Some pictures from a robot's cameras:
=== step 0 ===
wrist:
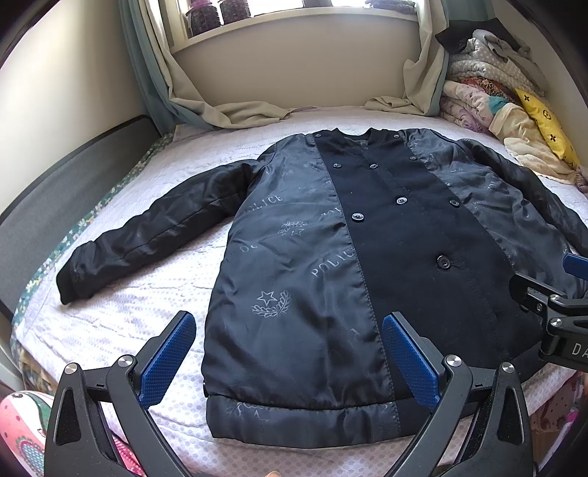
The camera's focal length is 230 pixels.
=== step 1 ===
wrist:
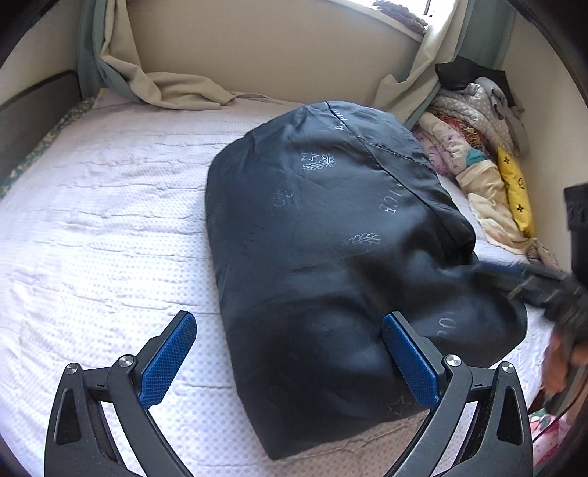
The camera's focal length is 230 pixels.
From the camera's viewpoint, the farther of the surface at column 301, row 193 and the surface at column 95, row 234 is the surface at column 95, row 234.
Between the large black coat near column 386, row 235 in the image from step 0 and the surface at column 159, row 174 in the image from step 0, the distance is 724 mm.
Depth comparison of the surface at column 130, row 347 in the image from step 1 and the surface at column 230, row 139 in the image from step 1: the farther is the surface at column 230, row 139 in the image from step 1.
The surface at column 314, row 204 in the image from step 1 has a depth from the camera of 145 mm.
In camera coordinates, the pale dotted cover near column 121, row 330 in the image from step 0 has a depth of 208 mm.
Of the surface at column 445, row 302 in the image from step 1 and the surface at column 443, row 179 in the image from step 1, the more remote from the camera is the surface at column 443, row 179 in the image from step 1.
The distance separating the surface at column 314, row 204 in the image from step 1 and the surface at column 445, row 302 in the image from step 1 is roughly 104 mm.
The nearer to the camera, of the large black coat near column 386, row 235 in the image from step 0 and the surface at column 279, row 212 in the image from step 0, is the large black coat near column 386, row 235 in the image from step 0.
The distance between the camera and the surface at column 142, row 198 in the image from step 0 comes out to 524 mm.
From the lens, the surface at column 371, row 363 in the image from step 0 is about 136 mm away.
